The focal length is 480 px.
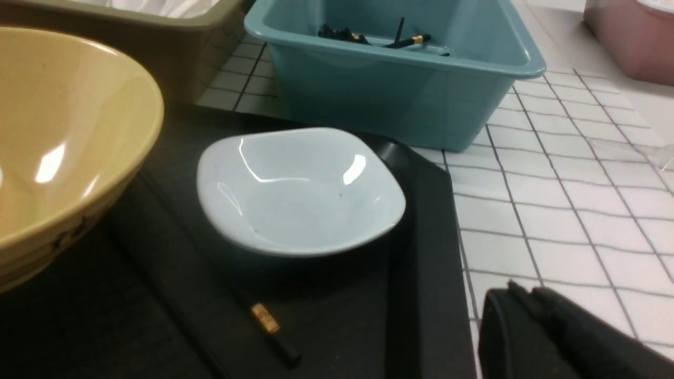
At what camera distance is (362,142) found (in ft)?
1.154

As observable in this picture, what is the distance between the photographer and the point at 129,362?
0.233 m

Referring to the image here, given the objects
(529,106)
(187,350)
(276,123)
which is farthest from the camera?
(529,106)

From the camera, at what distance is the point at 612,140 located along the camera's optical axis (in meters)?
0.456

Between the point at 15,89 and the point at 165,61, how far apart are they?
0.372ft

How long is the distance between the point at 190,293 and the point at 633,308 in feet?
0.871

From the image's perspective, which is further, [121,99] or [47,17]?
[47,17]

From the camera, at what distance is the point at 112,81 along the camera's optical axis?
28.5cm

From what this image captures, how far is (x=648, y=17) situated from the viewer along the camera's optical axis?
52.9 cm

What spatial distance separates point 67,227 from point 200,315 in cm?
8.9

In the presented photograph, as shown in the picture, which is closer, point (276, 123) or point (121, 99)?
point (121, 99)

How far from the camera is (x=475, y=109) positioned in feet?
1.201

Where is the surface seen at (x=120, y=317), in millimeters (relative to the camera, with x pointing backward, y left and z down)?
(-251, 119, 63)

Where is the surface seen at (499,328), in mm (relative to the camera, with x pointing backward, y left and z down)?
(-91, -29, 25)

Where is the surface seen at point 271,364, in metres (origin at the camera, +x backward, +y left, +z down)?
(-0.240, 0.038, 0.083)

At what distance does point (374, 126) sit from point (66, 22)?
24.6cm

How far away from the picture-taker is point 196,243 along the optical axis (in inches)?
11.70

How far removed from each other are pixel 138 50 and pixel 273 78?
14.4cm

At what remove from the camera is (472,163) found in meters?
0.401

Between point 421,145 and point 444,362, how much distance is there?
0.219 meters

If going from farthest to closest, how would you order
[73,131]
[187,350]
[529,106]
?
[529,106] → [73,131] → [187,350]

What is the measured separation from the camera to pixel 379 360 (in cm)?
24.9
